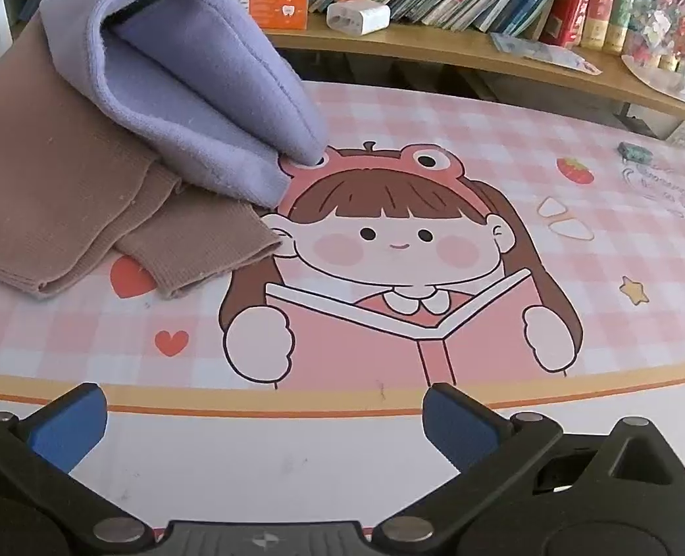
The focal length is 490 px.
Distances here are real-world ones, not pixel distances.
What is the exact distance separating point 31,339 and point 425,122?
34.2 cm

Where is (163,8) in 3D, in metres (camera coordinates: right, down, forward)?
(-0.100, -0.160, 0.246)

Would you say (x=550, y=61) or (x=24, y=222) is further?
(x=550, y=61)

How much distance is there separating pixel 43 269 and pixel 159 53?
0.500 ft

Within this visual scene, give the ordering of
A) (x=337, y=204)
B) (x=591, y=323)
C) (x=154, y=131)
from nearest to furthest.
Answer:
(x=154, y=131), (x=591, y=323), (x=337, y=204)

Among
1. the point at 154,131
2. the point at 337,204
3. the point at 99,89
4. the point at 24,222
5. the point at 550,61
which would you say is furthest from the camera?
the point at 550,61

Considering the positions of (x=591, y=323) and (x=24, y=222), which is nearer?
(x=24, y=222)

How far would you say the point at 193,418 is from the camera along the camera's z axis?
0.20 m

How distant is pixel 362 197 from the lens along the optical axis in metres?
0.32

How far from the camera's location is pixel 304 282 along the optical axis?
0.26 meters

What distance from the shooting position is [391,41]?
0.44 m

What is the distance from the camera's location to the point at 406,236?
0.30 m

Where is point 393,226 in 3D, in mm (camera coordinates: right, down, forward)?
(32, -32, 304)

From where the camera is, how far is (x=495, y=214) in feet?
1.08

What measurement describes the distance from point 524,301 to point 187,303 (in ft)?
0.62

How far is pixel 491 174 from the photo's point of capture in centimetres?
36.3

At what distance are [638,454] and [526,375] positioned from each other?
172mm

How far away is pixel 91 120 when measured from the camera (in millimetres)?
255

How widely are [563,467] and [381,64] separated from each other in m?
0.68

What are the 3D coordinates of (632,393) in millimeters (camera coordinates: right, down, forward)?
(166, 64, 239)

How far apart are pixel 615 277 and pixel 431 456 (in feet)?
0.64

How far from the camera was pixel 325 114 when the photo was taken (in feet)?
1.28

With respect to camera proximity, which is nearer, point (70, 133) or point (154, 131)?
point (154, 131)
